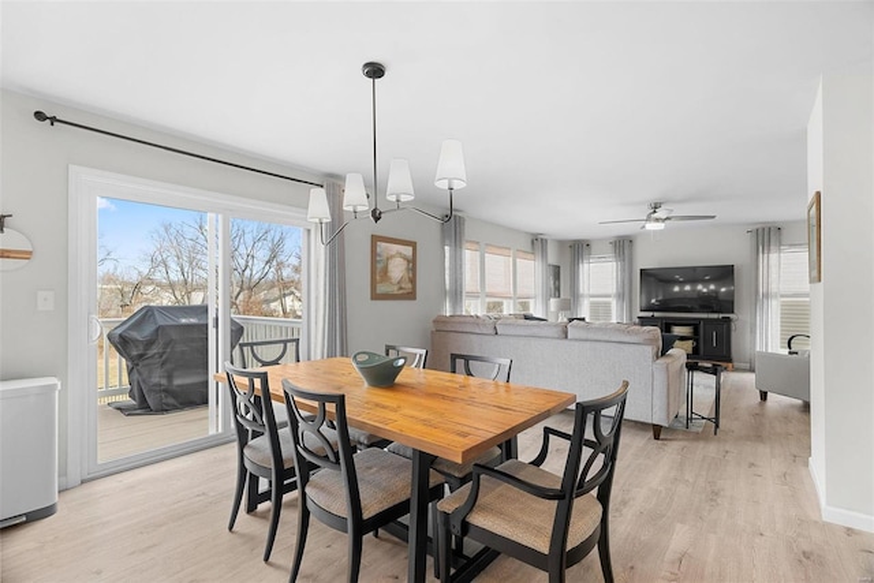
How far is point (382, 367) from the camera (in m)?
2.262
